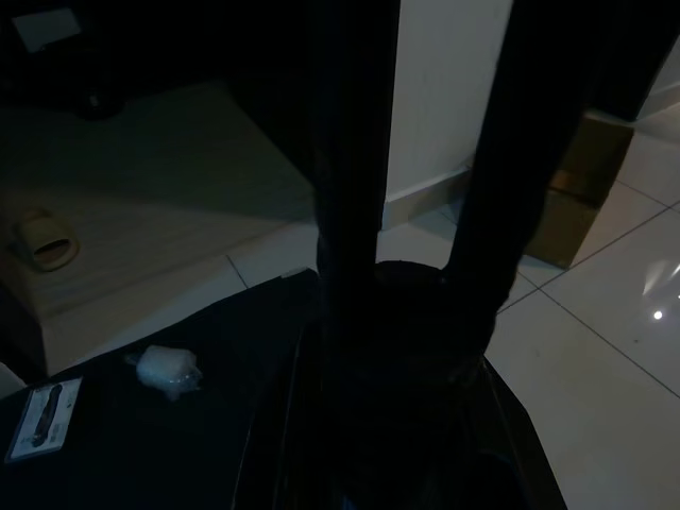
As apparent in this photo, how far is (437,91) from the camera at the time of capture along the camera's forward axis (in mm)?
915

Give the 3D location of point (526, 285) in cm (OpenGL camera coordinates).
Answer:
(42.2, -7.3, -97.0)

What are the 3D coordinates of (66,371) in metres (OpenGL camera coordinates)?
(-0.521, -0.224, -0.808)

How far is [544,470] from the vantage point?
63 mm

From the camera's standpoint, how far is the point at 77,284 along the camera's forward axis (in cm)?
96.8

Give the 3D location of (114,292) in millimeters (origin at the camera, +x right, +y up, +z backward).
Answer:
(-504, -88, -949)

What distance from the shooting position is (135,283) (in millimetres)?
970

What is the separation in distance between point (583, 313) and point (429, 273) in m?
0.993

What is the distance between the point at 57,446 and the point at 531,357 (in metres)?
0.859

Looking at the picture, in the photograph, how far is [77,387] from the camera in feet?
2.501

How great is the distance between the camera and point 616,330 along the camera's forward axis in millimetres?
883

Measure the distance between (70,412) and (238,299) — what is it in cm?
35.7

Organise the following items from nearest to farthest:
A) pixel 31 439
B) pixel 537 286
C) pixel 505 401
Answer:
pixel 505 401, pixel 31 439, pixel 537 286

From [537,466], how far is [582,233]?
0.995 m

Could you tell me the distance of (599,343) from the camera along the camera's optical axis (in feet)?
2.839

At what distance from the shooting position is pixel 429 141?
999 millimetres

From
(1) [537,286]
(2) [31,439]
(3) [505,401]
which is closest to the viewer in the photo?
(3) [505,401]

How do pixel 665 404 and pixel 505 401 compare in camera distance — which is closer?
pixel 505 401

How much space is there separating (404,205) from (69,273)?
0.819 m

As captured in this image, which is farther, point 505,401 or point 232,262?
point 232,262

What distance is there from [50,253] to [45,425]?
0.458 metres

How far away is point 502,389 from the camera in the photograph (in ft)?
0.246

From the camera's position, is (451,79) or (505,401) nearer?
(505,401)
